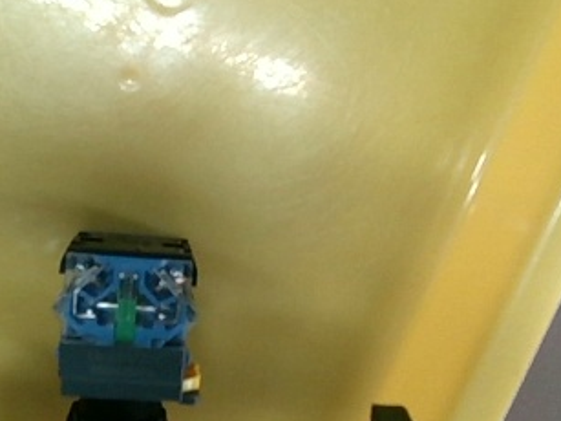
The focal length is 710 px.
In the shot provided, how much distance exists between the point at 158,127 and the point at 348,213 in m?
0.06

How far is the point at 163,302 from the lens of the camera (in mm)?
186

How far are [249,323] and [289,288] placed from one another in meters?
0.02

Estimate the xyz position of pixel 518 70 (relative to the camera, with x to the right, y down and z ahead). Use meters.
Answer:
(0.071, -0.042, 0.217)

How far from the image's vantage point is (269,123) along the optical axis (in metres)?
0.21

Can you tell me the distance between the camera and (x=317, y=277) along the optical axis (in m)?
0.22

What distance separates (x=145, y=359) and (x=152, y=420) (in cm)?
2.1

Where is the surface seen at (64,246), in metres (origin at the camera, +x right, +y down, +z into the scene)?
(-0.064, 0.010, 0.205)

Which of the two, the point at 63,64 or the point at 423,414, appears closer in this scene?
the point at 63,64

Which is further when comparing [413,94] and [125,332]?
[413,94]

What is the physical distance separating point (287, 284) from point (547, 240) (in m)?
0.07

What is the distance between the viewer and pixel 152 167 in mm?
205

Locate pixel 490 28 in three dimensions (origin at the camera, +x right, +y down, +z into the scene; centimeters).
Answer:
(6.3, -5.5, 21.5)

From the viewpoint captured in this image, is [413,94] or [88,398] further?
[413,94]

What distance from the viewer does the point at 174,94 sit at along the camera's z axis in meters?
0.20

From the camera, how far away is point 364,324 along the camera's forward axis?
225mm

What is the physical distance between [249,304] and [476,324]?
2.60 inches

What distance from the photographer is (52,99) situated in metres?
0.20

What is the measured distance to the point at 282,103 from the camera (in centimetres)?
20.8

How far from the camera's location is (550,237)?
8.00 inches

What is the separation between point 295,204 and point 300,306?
3.2 cm
